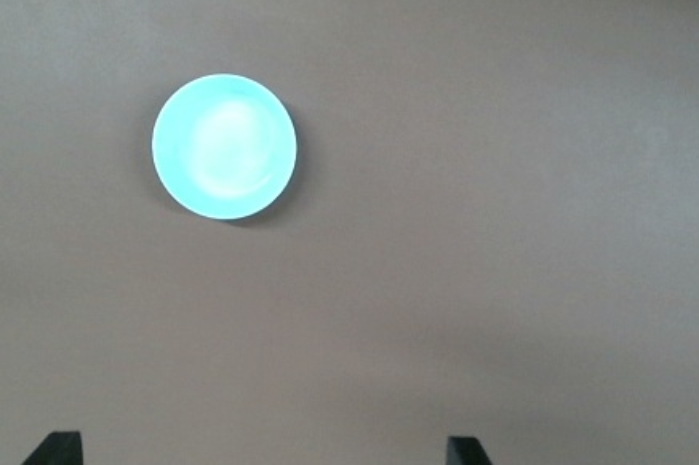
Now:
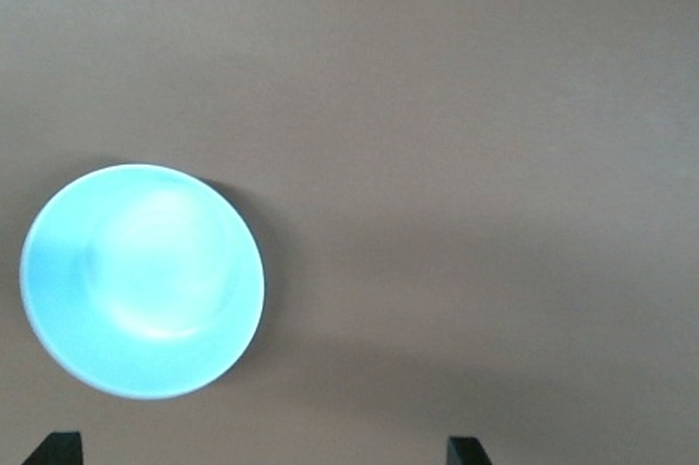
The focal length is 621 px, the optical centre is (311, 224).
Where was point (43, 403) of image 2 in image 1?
[148, 234]
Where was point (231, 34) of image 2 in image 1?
[275, 2]
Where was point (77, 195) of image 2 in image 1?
[184, 90]
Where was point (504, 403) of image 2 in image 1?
[443, 239]
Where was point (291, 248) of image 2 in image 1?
[309, 134]
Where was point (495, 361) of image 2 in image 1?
[436, 211]
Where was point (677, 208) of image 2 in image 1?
[548, 113]
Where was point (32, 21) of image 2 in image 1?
out of view
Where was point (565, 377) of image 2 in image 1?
[482, 223]
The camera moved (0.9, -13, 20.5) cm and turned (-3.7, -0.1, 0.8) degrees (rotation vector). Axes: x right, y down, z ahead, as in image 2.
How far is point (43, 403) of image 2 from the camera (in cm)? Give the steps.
Same point in image 1: (148, 234)
Lens distortion: small
With the camera's turn undone = (148, 234) rotated by (3.7, 0.1, -0.8) degrees = (149, 196)
Shift in y = 196 - 403 = -207 px
Pixels from centre = 196 - 224 = -28 px
Depth = (focal length · move down - pixels from centre · move ahead) / shift = (621 · (-13) - (-28) · 20.5) / (-207) = (-8073 - (-574)) / (-207) = -7499 / (-207) = 36.2 cm
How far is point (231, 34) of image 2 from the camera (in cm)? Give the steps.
Same point in image 1: (275, 2)
Lens distortion: small
With the camera's turn undone = (275, 2) rotated by (3.7, 0.1, -0.8) degrees = (272, -44)
Shift in y = -44 - 34 = -78 px
Pixels from centre = -44 - 224 = -268 px
Depth = (focal length · move down - pixels from centre · move ahead) / shift = (621 · (-13) - (-268) · 20.5) / (-78) = (-8073 - (-5494)) / (-78) = -2579 / (-78) = 33.1 cm
